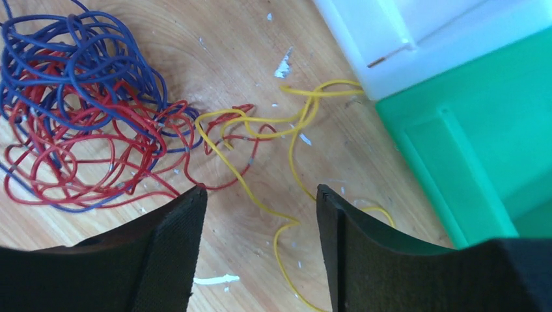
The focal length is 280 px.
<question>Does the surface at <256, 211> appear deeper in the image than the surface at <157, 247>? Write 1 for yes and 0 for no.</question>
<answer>1</answer>
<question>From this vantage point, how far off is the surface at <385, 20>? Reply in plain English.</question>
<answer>11.1 centimetres or so.</answer>
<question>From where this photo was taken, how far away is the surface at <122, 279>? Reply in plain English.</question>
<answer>Maybe 6.6 centimetres.</answer>
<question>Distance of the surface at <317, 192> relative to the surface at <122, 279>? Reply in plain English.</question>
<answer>About 10.8 centimetres.</answer>
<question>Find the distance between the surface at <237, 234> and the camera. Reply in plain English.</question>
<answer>17.3 centimetres from the camera.</answer>
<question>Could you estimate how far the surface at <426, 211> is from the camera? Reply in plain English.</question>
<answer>I'd estimate 17.0 centimetres.</answer>
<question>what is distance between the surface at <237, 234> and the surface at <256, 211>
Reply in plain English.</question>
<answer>Looks like 1.9 centimetres.</answer>
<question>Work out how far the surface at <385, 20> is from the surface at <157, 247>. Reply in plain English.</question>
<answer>11.8 centimetres</answer>
